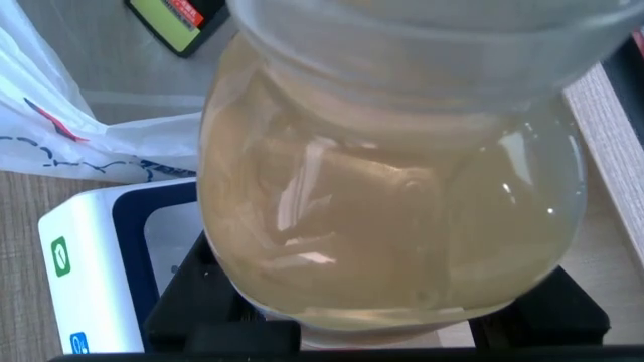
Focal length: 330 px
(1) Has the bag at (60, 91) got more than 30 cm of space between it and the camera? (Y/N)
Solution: N.
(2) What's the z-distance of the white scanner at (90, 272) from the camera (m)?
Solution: 0.147 m.
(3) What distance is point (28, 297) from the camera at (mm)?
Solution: 161 mm.
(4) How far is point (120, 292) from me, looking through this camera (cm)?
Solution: 14.6 cm.
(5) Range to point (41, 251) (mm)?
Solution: 169 mm.
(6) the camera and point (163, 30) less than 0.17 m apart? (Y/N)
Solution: N.
